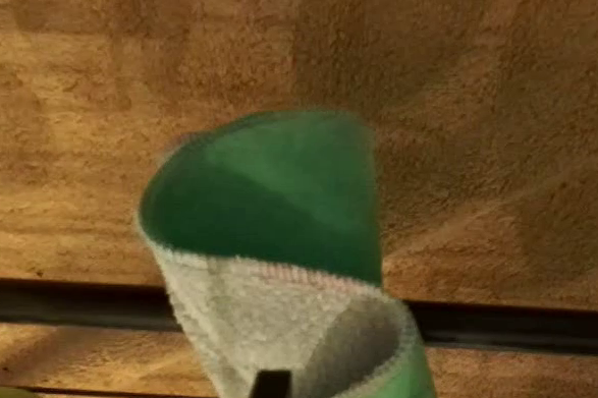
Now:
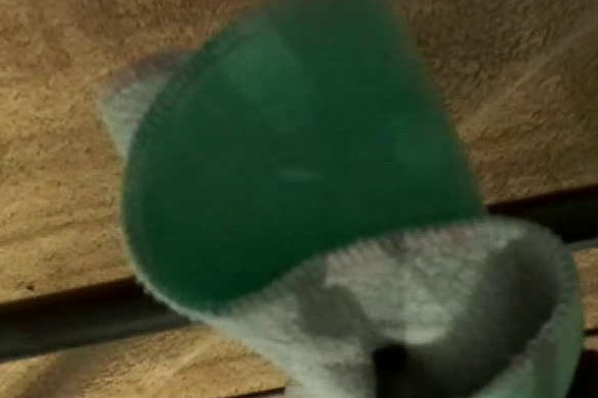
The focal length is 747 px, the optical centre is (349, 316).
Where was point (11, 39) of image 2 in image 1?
[90, 78]
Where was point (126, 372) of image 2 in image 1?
[100, 365]
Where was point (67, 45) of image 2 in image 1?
[132, 94]
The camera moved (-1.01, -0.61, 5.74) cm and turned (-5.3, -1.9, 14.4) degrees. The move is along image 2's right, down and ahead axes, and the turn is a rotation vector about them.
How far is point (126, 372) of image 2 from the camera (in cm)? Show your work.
Same point in image 1: (100, 365)
Lens distortion: small
Corrected for the turn = (100, 365) rotated by (5.3, 1.9, -14.4) degrees = (139, 353)
Disparity in y = 353 - 372 = -19 px
Pixels from centre = 353 - 316 = 37 px
Depth = (focal length * move down - pixels from centre * move ahead) / disparity = (747 * (-0.61) - 37 * 5.74) / (-19) = (-455.67 - 212.38) / (-19) = -668.05 / (-19) = 35.2 cm
